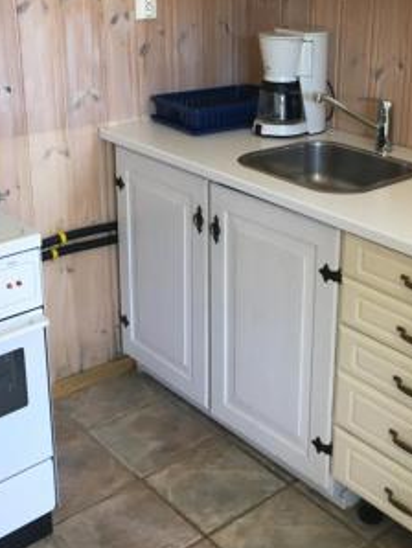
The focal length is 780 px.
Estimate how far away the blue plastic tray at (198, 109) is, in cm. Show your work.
Edges: (151, 117), (257, 104)
True size ≈ 36.0 cm
Size in pixels = √((257 - 151)² + (117 - 104)²) = 107 px
Distance = focal length · true size / size in pixels = 780 · 36.0 / 107 = 262.4 cm
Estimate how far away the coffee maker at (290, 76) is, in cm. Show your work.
Edges: (288, 28), (288, 138)
True size ≈ 35.2 cm
Size in pixels = 138 - 28 = 110 px
Distance = focal length · true size / size in pixels = 780 · 35.2 / 110 = 249.6 cm
